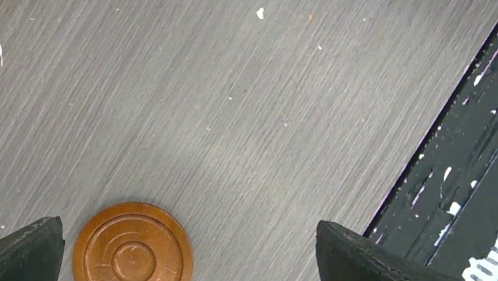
The lone coaster at (132, 261) is how far from the camera?
396 millimetres
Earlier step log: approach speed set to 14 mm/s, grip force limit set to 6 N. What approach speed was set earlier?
The approach speed was set to 14 mm/s.
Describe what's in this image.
A round brown disc with concentric rings lies on a scuffed grey surface between two black gripper fingers, with a chipped dark strip along the right side.
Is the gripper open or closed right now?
Open
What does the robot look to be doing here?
It looks to be picking up or placing a round brown disc on a grey surface.
